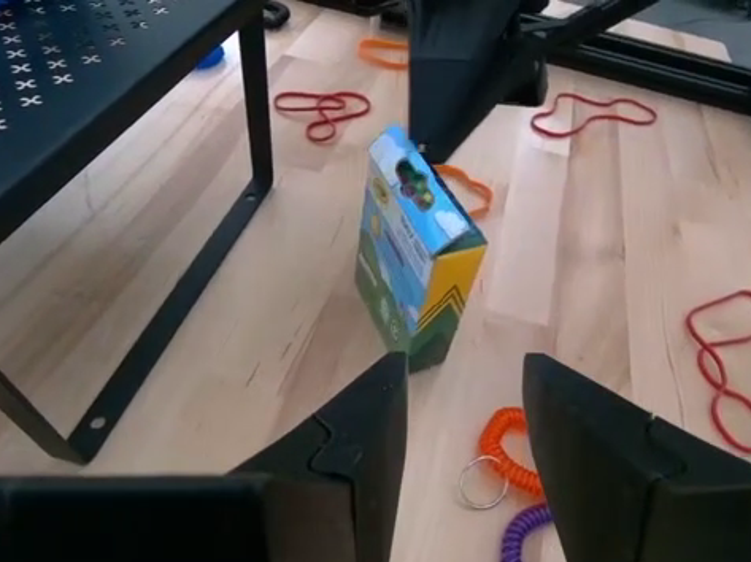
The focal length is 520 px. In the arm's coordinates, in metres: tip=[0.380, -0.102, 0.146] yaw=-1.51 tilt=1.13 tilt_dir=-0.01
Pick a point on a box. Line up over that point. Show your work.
Box: at (415, 245)
Where the gripper would land: below the picture
Offset right in the picture ~ -0.006 m
Offset up in the picture ~ 0.104 m
Picture right, in the arm's axes = (cos(yaw), sin(yaw)) = (cos(-1.51), sin(-1.51)) = (0.061, -0.998)
Picture up, in the arm's axes = (-sin(yaw), cos(yaw)) = (0.998, 0.061)
Move = offset right * picture right + offset up * picture up = -0.006 * (0.061, -0.998) + 0.104 * (0.998, 0.061) = (0.103, 0.012) m
Target = tip + move = (0.380, -0.102) + (0.103, 0.012) = (0.483, -0.090) m
Distance to move = sqrt(0.103**2 + 0.012**2) = 0.104 m
Lined up before the move (within 0.02 m)? 0.104 >= 0.02, so no
